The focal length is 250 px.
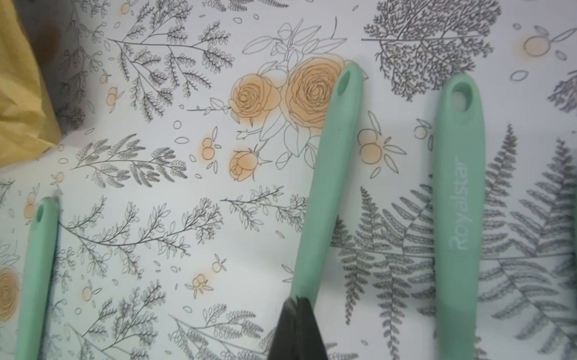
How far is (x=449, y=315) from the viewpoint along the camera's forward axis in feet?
0.333

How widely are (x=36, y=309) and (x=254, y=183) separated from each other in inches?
7.28

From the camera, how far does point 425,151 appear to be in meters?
0.116

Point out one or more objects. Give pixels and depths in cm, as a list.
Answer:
- spatula (329, 185): 11.5 cm

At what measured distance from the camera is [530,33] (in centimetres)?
10.5

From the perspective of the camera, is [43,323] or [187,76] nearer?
[187,76]

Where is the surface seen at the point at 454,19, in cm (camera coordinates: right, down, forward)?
(8.0, -7.2, 11.6)

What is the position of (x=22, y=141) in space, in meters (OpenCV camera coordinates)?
(-0.195, -0.027, 0.186)

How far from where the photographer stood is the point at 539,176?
10.1 cm

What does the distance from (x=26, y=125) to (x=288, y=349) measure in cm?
21.9

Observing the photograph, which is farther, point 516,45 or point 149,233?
point 149,233

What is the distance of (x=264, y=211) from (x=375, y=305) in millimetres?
69

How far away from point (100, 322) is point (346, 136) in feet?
0.639

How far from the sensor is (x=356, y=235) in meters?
0.123

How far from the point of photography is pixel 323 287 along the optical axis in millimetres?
126

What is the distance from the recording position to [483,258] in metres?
0.105

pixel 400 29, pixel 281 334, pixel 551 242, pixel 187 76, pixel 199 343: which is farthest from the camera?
pixel 187 76

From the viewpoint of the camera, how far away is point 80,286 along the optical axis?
0.597 ft
